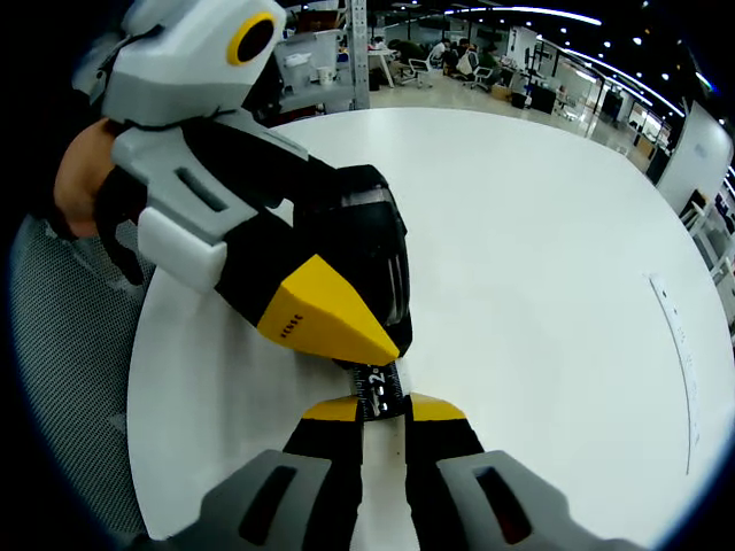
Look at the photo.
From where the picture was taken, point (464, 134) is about 0.306 m away.
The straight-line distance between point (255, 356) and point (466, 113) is 0.526 m.
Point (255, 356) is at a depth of 0.137 m.
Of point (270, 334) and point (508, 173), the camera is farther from point (508, 173).
